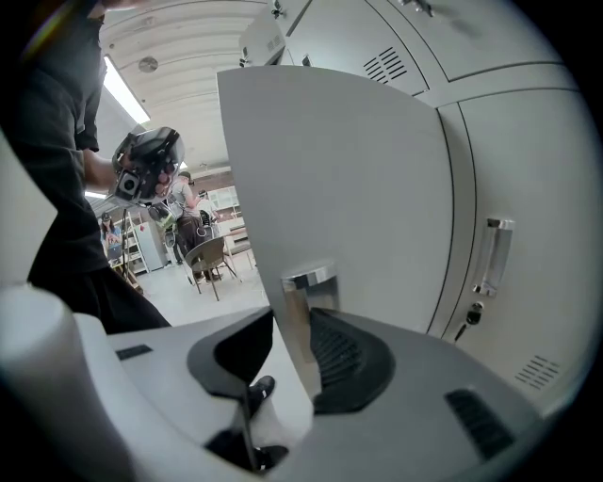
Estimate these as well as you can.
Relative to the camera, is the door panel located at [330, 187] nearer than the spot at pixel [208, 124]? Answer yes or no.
yes
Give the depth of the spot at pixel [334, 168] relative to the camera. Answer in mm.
about 90mm
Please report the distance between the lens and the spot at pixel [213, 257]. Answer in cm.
about 151.4cm
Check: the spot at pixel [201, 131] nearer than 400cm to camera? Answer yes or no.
yes
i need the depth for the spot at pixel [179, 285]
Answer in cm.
about 202.0cm
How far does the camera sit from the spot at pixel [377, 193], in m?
about 0.093m
